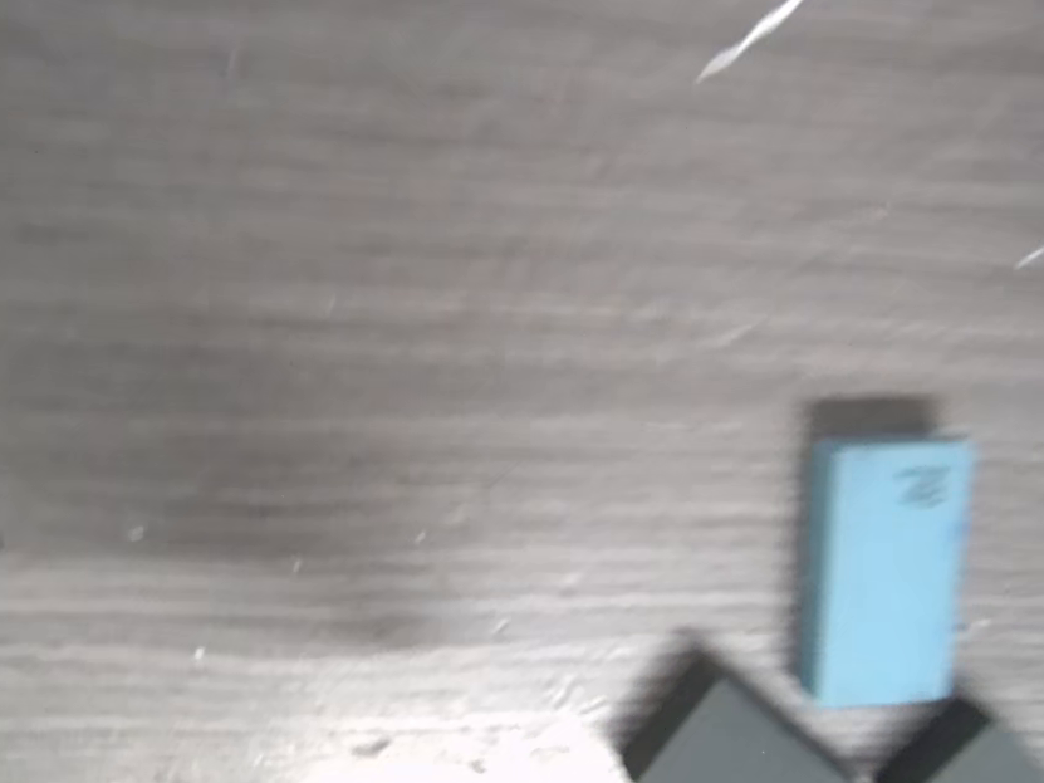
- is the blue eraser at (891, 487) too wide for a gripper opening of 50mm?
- No.
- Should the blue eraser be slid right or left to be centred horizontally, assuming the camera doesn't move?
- Left.
